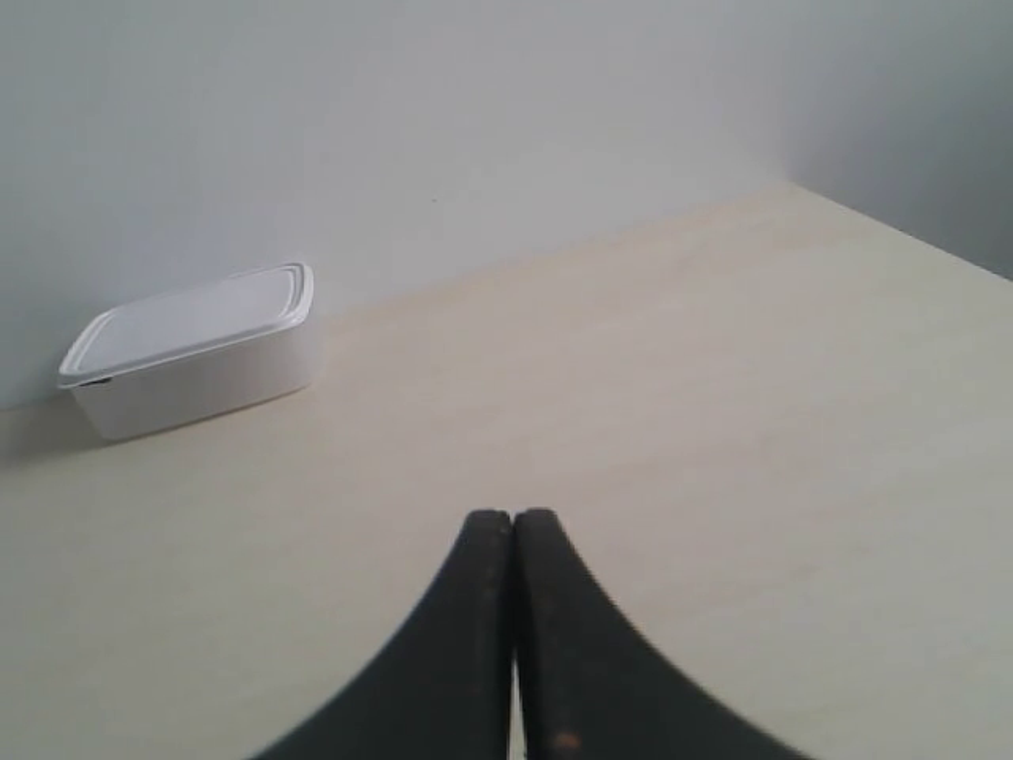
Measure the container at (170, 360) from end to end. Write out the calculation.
Actual span ≈ 18.1 cm
Edges: (62, 388), (315, 322)
Span in pixels = √((315 − 62)² + (388 − 322)²) = 261 px
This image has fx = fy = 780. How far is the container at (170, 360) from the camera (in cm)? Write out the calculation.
Distance = focal length × actual span / span in pixels = 780 × 18.1 / 261 = 54.1 cm
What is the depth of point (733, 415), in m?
0.453
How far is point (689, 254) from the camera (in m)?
0.653
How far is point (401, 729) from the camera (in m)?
0.065
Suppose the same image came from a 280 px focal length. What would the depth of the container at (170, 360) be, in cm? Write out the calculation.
Distance = focal length × actual span / span in pixels = 280 × 18.1 / 261 = 19.4 cm
